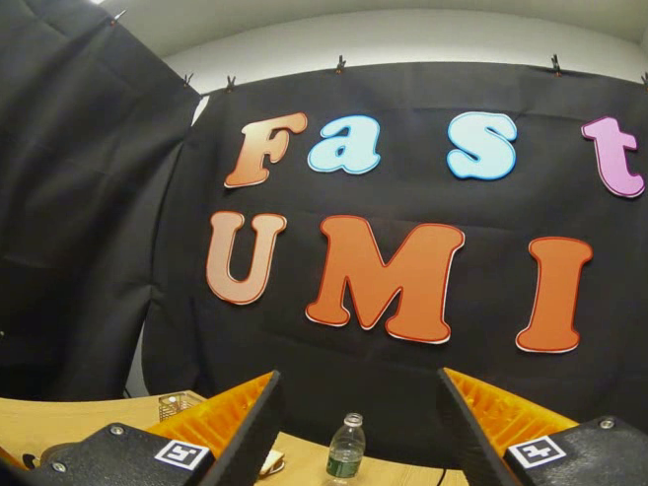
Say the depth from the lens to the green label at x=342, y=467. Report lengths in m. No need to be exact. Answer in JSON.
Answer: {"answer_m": 0.41}
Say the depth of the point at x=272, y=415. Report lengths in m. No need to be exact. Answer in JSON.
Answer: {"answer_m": 0.12}
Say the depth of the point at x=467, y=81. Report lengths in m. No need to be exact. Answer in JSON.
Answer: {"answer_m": 0.76}
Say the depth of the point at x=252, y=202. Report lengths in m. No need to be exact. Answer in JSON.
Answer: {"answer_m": 0.93}
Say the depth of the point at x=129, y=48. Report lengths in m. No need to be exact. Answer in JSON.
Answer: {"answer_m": 0.84}
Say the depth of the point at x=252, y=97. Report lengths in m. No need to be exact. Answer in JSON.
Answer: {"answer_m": 1.14}
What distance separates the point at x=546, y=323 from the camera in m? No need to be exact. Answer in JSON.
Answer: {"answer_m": 0.51}
